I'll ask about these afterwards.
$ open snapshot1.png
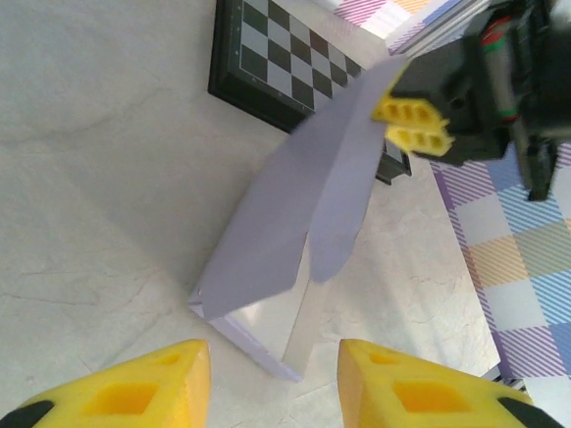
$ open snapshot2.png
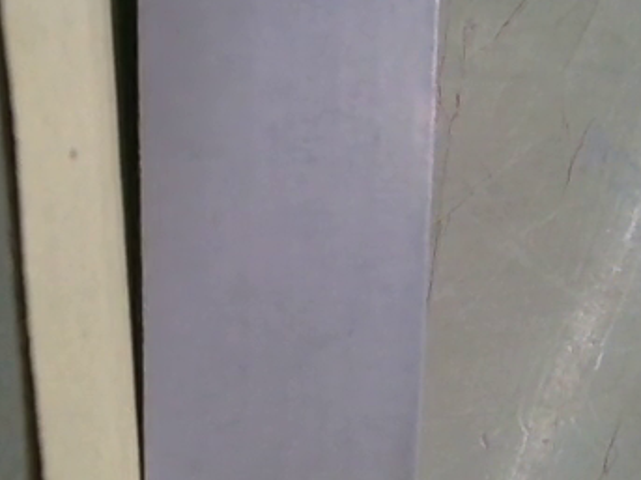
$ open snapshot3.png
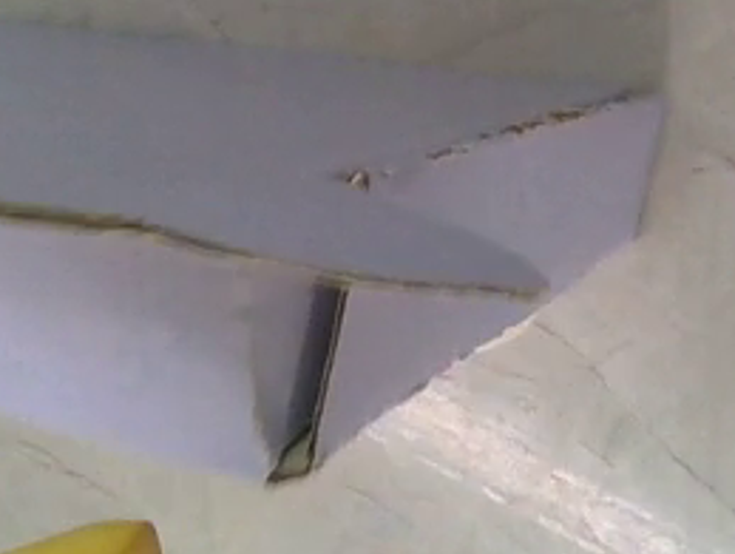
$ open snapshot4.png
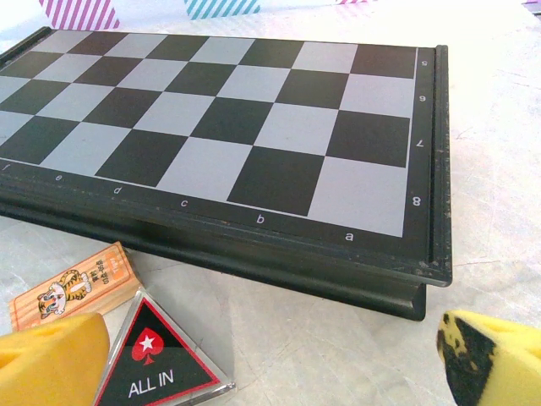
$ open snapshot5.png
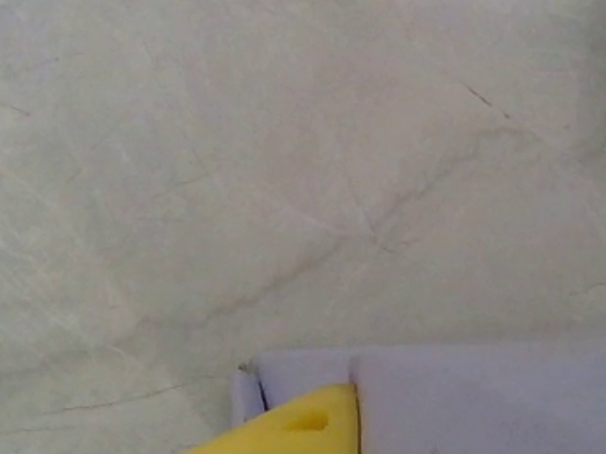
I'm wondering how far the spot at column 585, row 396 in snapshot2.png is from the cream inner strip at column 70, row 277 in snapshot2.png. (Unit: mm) 187
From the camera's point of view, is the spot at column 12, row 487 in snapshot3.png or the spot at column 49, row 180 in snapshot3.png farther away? spot at column 12, row 487 in snapshot3.png
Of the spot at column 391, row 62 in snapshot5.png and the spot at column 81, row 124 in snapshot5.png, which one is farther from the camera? spot at column 391, row 62 in snapshot5.png
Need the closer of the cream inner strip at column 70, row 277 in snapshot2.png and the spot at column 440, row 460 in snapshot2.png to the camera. cream inner strip at column 70, row 277 in snapshot2.png
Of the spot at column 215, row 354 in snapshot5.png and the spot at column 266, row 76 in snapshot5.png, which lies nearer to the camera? spot at column 215, row 354 in snapshot5.png
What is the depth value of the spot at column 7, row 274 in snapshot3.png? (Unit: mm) 112
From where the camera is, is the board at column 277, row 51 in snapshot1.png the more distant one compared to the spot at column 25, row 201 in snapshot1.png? Yep
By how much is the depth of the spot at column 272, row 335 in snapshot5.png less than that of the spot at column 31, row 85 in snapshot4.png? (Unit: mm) 57
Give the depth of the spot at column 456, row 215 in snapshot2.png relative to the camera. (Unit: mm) 200
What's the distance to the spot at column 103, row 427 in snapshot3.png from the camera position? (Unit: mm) 115
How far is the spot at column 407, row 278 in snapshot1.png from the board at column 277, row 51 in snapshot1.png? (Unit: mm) 381
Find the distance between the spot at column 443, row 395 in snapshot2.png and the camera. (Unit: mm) 204
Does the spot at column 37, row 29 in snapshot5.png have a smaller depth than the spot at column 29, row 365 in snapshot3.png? Nope
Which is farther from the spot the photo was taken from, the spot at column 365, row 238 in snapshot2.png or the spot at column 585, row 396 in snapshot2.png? spot at column 585, row 396 in snapshot2.png
